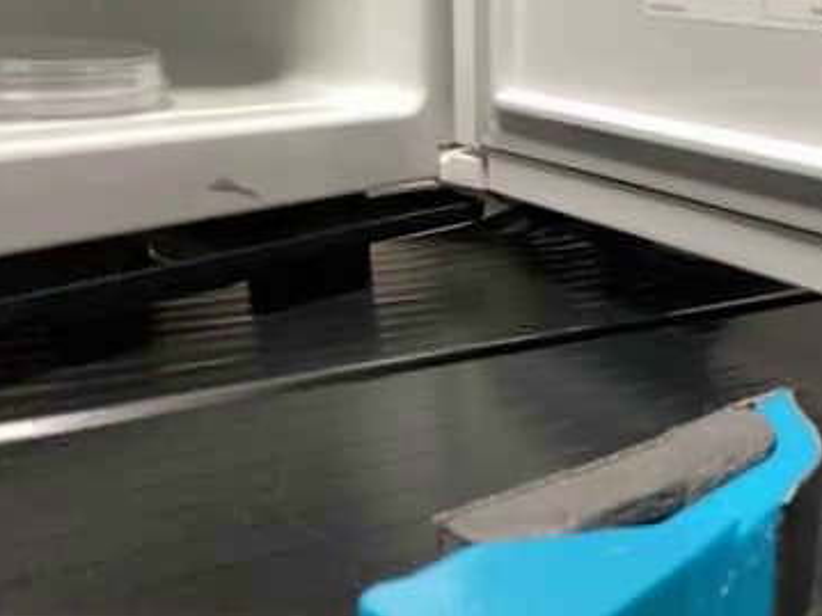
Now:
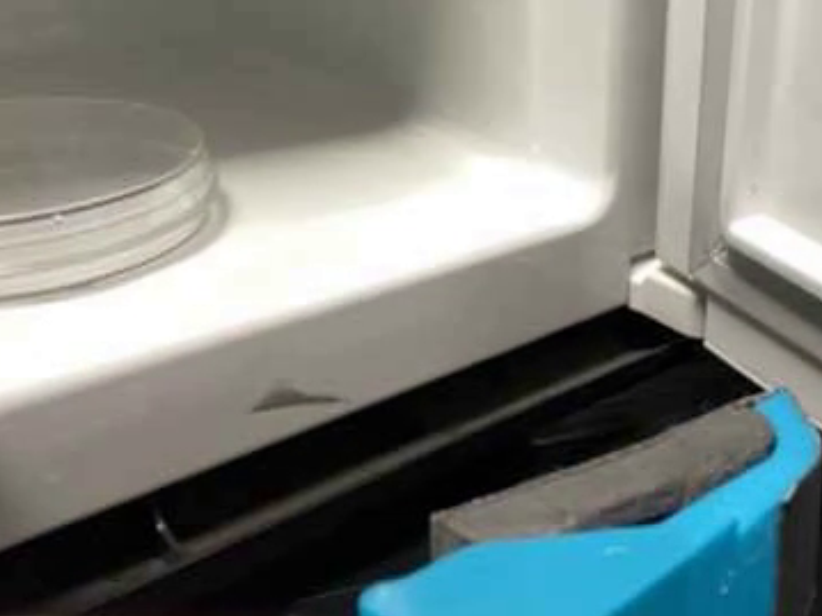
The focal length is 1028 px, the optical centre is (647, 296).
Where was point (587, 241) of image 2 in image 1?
[411, 132]
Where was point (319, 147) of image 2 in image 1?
[220, 85]
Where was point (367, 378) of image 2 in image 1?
[274, 187]
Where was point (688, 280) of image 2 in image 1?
[475, 149]
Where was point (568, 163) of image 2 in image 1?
[396, 81]
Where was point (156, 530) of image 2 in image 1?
[148, 253]
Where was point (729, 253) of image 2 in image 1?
[499, 116]
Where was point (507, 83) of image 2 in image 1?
[353, 37]
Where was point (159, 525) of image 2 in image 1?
[150, 251]
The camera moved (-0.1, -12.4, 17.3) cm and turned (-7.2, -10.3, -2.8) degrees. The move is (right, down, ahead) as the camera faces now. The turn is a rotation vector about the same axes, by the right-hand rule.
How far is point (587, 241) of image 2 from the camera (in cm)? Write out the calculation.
In image 1: (411, 132)
Lens distortion: small
Without the rotation = (411, 132) rotated by (7.2, 10.3, 2.8) degrees = (607, -6)
Shift in y = -6 - 241 = -247 px
Pixels from centre = -6 - 296 = -302 px
Depth = (focal length · move down - pixels from centre · move ahead) / shift = (1028 · (-12.4) - (-302) · 17.3) / (-247) = (-12747.2 - (-5224.6)) / (-247) = -7522.6 / (-247) = 30.5 cm
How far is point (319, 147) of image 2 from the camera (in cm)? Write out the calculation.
In image 1: (220, 85)
Lens distortion: small
Without the rotation = (220, 85) rotated by (7.2, 10.3, 2.8) degrees = (427, -54)
Shift in y = -54 - 147 = -201 px
Pixels from centre = -54 - 296 = -350 px
Depth = (focal length · move down - pixels from centre · move ahead) / shift = (1028 · (-12.4) - (-350) · 17.3) / (-201) = (-12747.2 - (-6055)) / (-201) = -6692.2 / (-201) = 33.3 cm
